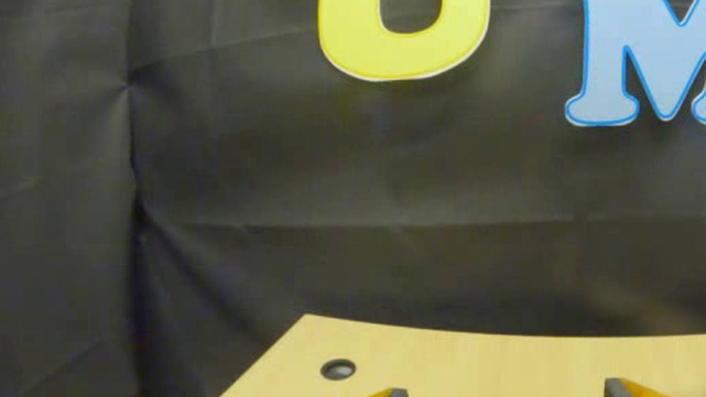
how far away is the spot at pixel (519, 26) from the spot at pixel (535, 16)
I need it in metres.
0.035

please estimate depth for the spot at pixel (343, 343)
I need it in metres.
0.743

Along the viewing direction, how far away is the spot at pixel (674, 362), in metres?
0.490

